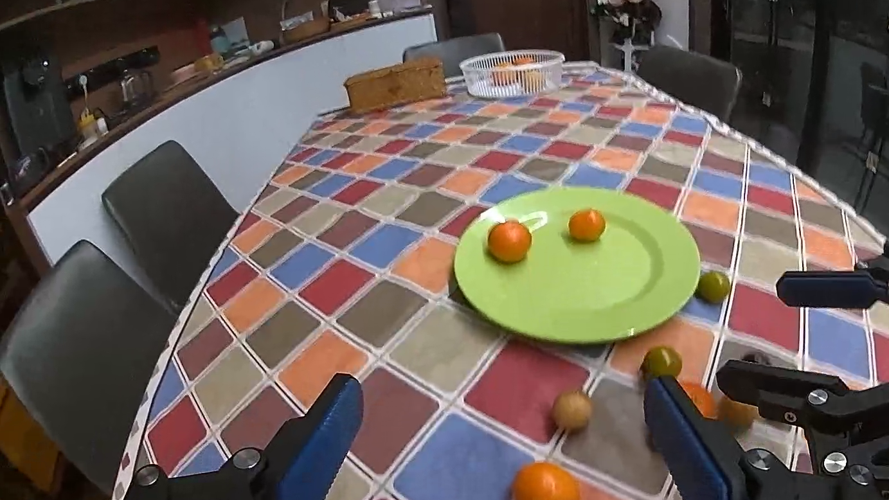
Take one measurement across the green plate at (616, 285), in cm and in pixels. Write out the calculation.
Actual size ~ 21.4 cm
Edge pixels: (454, 265), (699, 265)
Size in the image = 699 - 454 = 245 px
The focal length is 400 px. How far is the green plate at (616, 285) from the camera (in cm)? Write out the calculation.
Distance from the camera = focal length * actual size / size in the image = 400 * 21.4 / 245 = 34.9 cm
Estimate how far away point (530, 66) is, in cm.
77.8
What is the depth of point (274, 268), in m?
0.416
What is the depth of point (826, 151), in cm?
108.9
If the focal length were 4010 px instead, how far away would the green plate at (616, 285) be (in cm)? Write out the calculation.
Distance from the camera = focal length * actual size / size in the image = 4010 * 21.4 / 245 = 350.3 cm
